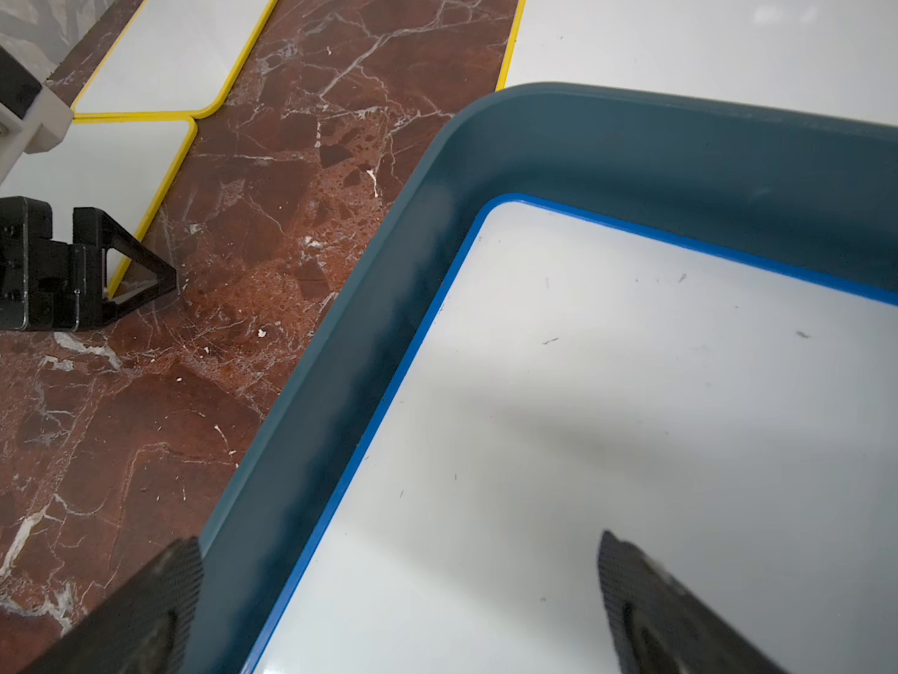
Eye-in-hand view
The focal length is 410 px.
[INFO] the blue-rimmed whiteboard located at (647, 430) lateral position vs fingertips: Right: 4.3 inches
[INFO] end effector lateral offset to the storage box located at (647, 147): Right: 4.7 inches
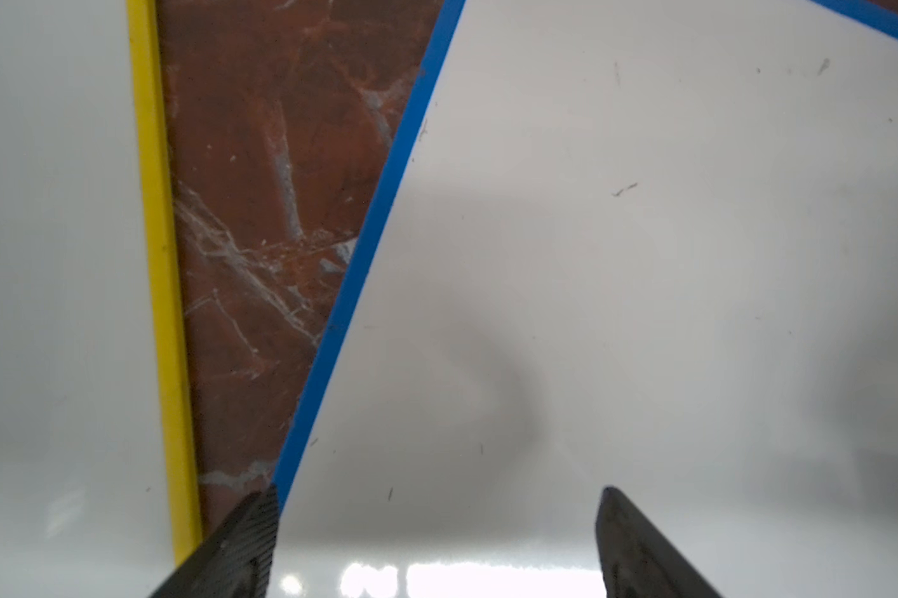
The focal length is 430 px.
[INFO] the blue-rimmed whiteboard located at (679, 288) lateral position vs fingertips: Right: 2.9 inches
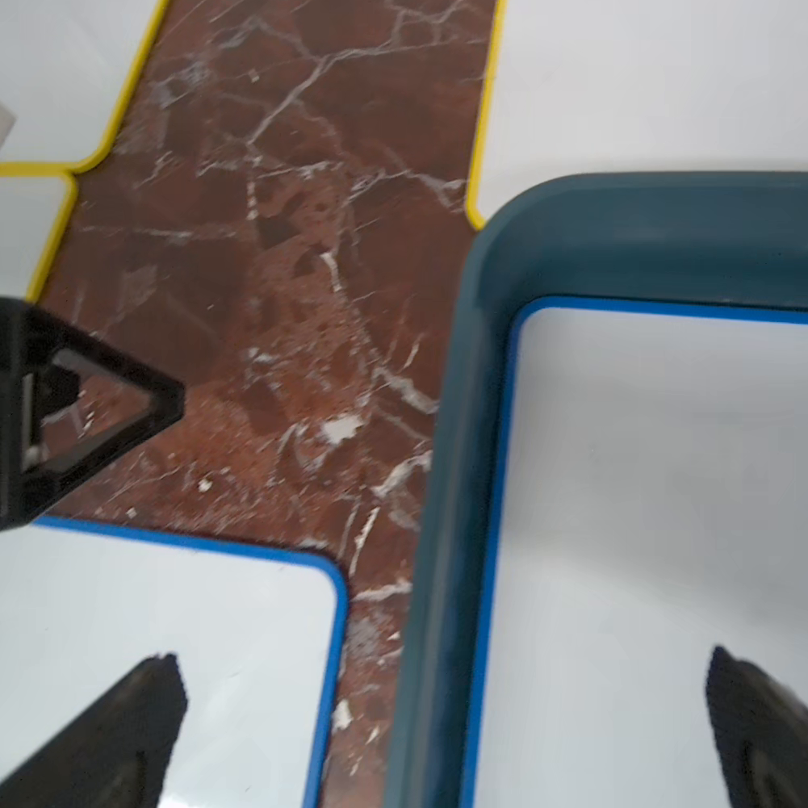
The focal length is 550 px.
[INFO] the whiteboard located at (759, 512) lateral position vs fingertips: Right: 5.2 inches
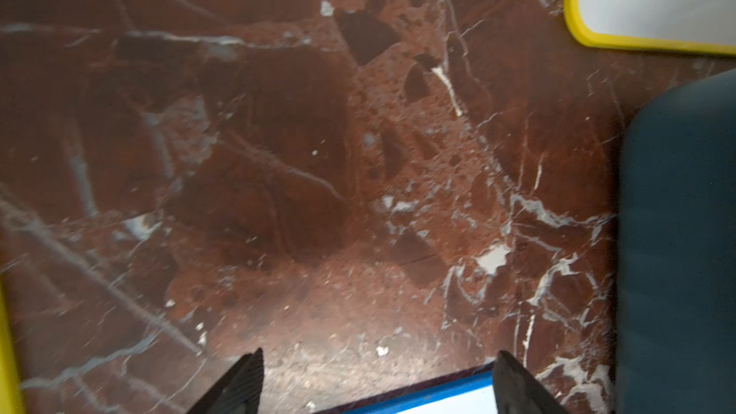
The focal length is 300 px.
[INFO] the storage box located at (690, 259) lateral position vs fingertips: Right: 6.3 inches
